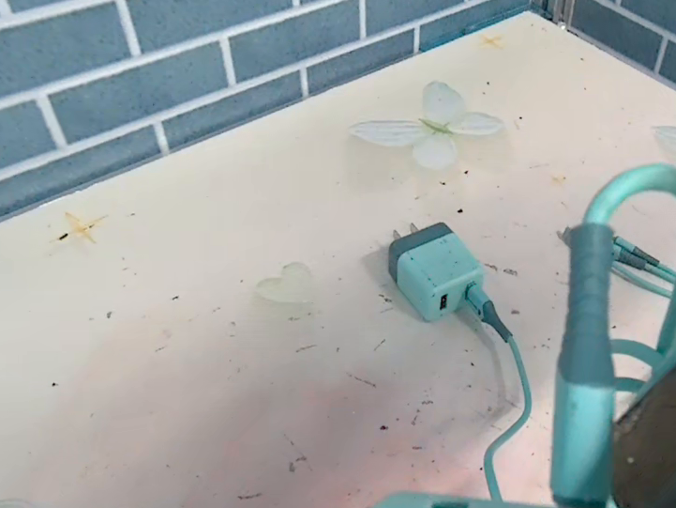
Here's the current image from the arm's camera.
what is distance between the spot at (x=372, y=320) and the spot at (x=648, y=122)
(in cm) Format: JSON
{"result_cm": 30}
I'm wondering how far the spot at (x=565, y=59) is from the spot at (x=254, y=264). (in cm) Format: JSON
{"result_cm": 35}
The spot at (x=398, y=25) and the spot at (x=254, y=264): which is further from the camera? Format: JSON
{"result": "spot at (x=398, y=25)"}
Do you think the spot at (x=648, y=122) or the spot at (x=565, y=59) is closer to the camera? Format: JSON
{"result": "spot at (x=648, y=122)"}
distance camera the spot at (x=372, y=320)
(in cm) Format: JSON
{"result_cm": 37}
